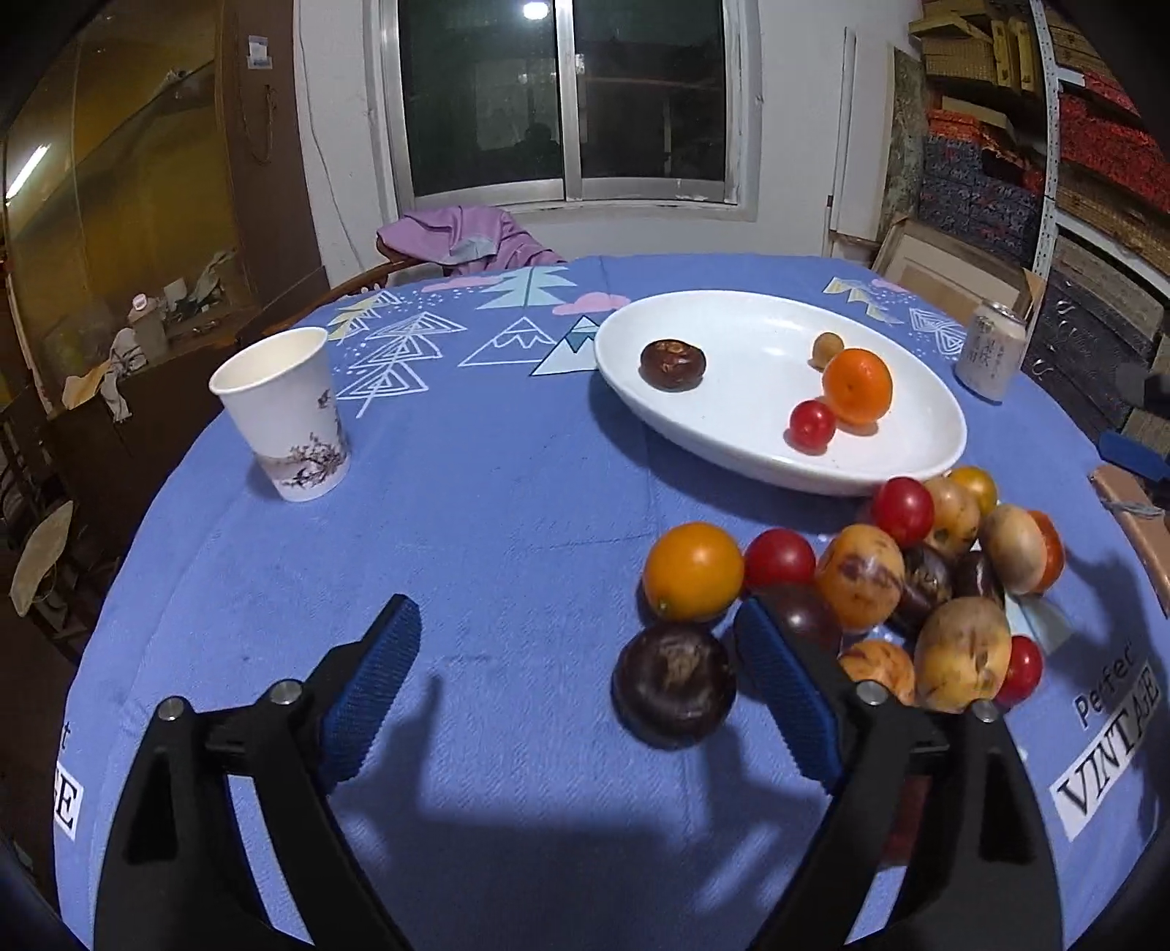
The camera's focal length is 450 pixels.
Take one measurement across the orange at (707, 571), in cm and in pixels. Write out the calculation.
Actual span ~ 3.6 cm
Edge pixels: (643, 571), (743, 571)
Span in the image = 743 - 643 = 100 px
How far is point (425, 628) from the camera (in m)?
0.167
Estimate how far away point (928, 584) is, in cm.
14.6
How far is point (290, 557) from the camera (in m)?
0.193
